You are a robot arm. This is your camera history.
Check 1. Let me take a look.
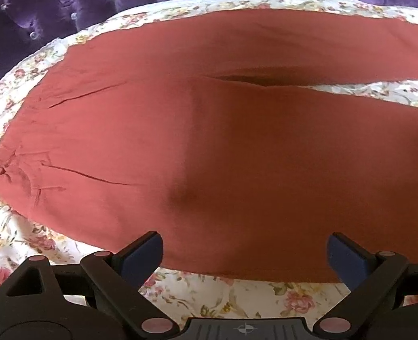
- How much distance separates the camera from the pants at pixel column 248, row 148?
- Approx. 276 mm.
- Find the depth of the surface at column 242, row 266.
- Approx. 227 mm.
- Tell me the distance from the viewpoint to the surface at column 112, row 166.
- Approx. 301 mm.
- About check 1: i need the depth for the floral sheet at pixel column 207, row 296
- Approx. 223 mm.
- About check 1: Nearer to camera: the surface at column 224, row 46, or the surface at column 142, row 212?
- The surface at column 142, row 212.
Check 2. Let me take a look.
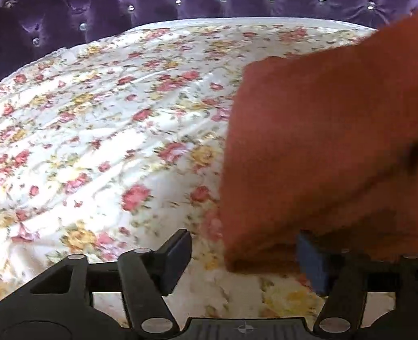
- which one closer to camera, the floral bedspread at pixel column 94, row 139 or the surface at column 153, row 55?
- The floral bedspread at pixel column 94, row 139.
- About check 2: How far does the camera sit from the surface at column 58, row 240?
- Approx. 218 mm.
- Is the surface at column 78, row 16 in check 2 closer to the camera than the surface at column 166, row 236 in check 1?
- No.
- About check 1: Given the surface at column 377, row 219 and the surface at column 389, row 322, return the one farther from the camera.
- The surface at column 377, row 219.
